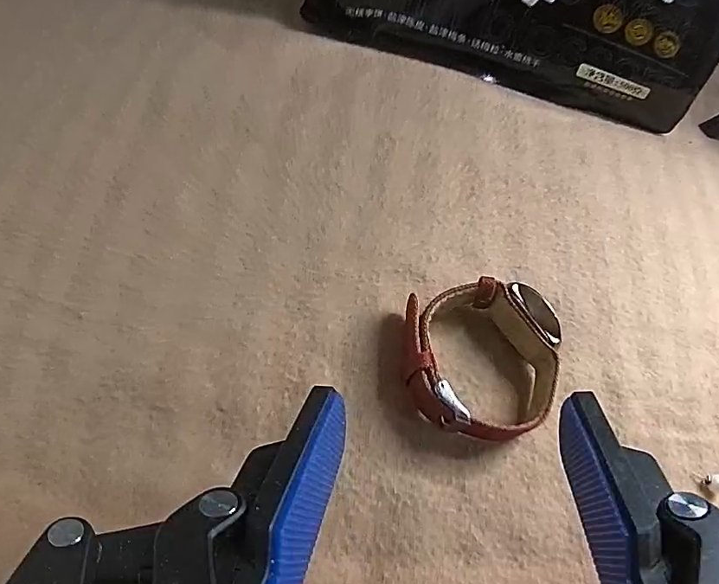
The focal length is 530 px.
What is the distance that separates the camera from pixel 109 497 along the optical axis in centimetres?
15.3

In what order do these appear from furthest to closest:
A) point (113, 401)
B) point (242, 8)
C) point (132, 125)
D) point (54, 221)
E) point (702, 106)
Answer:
point (702, 106), point (242, 8), point (132, 125), point (54, 221), point (113, 401)

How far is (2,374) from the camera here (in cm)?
16.1

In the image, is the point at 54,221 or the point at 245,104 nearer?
the point at 54,221

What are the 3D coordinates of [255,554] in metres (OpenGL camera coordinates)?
(-0.017, -0.040, -0.074)

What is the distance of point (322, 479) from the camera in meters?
0.102

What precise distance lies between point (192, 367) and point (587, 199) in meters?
0.196

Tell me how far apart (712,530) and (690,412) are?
167 millimetres

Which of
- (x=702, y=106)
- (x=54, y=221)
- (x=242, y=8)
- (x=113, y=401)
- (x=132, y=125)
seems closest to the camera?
(x=113, y=401)

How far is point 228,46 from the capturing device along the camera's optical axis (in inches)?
9.66

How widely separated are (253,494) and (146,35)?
0.245 metres

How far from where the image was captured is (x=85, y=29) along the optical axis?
23.5 centimetres

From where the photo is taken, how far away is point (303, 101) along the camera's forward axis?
23.8 cm

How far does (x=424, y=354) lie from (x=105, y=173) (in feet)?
0.489

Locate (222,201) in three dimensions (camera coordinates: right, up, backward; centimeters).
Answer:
(-5.6, 3.6, -20.8)

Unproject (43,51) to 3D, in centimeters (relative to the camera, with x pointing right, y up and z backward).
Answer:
(-17.2, 12.0, -22.4)

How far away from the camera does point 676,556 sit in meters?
0.064

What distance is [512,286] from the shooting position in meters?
0.191

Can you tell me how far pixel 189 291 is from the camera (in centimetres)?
18.9

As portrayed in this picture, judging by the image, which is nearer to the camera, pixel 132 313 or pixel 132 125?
pixel 132 313

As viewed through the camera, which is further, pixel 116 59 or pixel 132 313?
pixel 116 59

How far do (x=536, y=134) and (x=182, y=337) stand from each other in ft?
0.649
